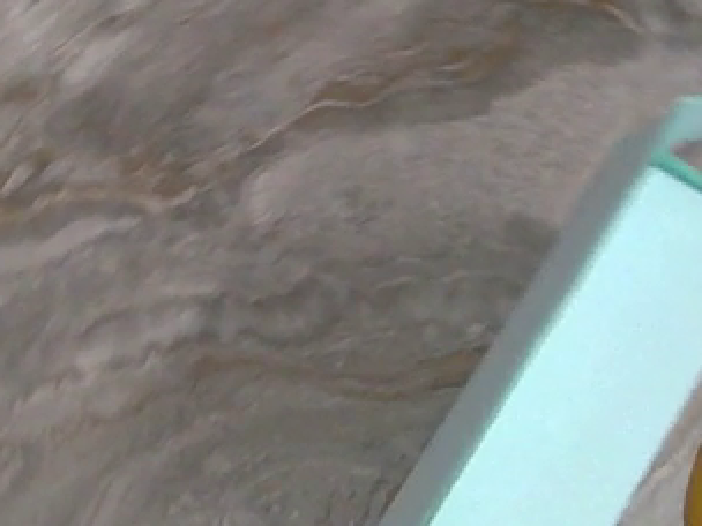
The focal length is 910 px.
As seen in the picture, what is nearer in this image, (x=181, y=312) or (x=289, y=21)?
(x=181, y=312)

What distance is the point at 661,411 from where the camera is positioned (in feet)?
0.735

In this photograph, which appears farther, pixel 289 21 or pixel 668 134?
pixel 289 21

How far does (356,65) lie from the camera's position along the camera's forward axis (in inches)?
14.34

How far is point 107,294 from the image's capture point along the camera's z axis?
35.0 cm

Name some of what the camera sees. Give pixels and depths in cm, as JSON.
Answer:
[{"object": "paper box", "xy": [555, 437], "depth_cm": 22.1}]

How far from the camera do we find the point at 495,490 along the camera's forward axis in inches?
8.53

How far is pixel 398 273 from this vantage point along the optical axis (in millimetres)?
343

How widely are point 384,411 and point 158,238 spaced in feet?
0.355

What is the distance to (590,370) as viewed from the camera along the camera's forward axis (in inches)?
8.81

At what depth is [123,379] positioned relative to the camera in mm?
341

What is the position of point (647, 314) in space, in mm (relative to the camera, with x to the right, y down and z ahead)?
(68, 11, 226)

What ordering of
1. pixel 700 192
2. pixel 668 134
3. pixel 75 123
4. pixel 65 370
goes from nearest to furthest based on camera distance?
1. pixel 668 134
2. pixel 700 192
3. pixel 65 370
4. pixel 75 123

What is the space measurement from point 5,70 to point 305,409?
19.7 centimetres

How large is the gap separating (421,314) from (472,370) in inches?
1.01

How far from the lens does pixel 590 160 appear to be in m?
0.347

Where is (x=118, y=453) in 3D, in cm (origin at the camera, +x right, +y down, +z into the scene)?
(-8.6, 7.0, 33.5)

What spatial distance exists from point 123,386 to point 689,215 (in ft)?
0.680
